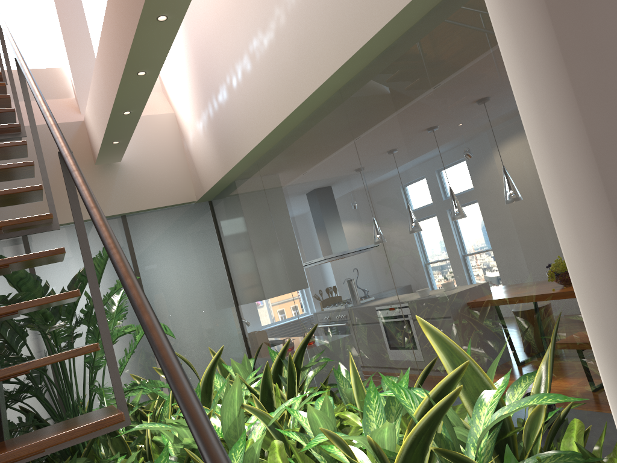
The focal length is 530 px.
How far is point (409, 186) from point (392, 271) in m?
0.47

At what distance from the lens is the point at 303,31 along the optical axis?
2684mm

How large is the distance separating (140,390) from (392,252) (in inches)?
73.6

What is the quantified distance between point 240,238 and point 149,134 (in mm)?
1240

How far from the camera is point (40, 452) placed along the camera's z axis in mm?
1155

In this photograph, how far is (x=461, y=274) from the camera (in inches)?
88.9

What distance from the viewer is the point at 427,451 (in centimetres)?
143

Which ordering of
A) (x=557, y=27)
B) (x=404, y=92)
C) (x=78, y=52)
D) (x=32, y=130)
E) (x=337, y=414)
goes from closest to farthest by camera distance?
(x=557, y=27)
(x=32, y=130)
(x=404, y=92)
(x=337, y=414)
(x=78, y=52)

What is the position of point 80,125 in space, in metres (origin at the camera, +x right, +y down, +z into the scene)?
(-1.87, -0.87, 4.39)

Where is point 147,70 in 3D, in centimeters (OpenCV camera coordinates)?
(-89, -89, 296)

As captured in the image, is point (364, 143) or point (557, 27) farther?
point (364, 143)

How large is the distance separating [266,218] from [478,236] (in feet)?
6.52

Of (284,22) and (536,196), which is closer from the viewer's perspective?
(536,196)

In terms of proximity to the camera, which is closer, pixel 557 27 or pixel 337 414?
pixel 557 27

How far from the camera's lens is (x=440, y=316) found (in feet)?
7.95

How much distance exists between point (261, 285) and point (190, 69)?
1790mm

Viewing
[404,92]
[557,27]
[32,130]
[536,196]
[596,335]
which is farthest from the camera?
[404,92]

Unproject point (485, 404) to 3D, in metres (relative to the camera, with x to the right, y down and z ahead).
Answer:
(0.52, 0.51, 1.57)

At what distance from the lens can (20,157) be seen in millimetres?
2676

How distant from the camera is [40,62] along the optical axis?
5.69 meters

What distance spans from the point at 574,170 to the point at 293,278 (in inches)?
120

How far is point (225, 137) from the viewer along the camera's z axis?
384 cm

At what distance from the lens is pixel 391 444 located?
5.53ft
